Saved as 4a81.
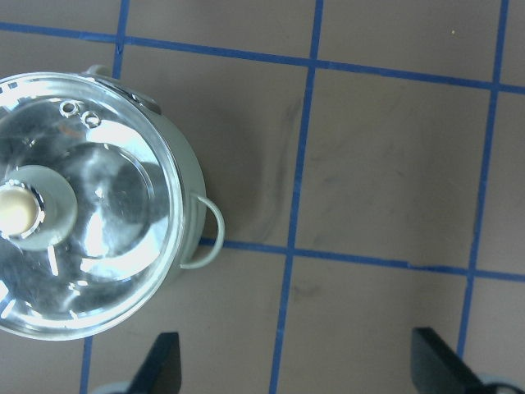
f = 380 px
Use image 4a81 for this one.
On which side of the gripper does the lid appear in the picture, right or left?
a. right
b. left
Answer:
b.
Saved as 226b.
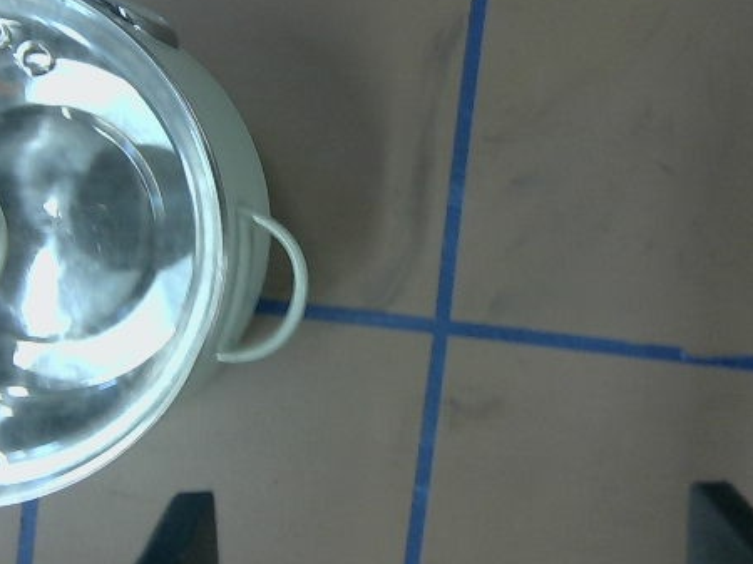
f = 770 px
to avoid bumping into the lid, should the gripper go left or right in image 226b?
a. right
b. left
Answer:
a.
